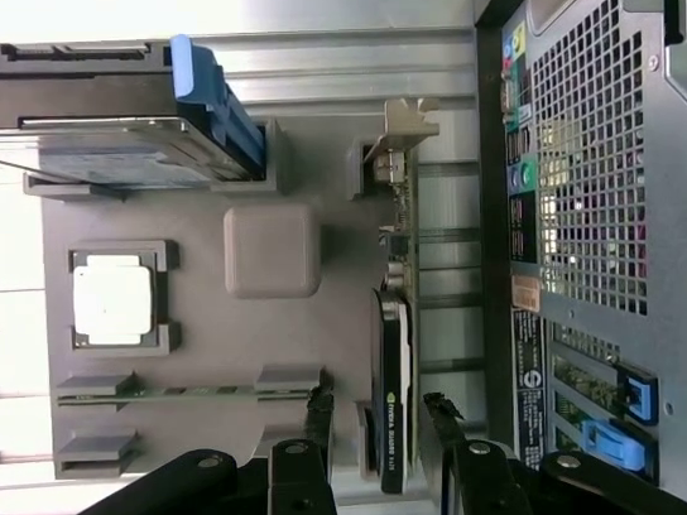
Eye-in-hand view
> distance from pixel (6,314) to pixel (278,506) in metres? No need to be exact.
0.29
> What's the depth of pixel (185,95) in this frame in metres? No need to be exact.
0.13
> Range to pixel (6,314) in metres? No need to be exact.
0.30
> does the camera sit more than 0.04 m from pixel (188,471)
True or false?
true
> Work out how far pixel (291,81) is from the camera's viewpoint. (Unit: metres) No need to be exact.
0.30
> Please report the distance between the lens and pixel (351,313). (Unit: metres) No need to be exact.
0.29
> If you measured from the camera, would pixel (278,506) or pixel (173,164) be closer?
pixel (278,506)
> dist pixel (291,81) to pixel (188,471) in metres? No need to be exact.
0.25
